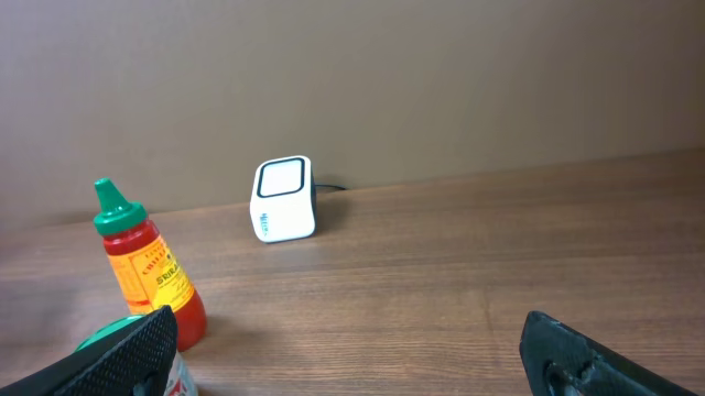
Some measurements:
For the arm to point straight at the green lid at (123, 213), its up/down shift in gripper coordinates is 2.7 inches down.
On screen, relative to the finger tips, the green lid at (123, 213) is higher.
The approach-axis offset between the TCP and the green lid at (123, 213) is 7.7 inches.
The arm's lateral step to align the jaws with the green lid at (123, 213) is 7.6 inches to the left.
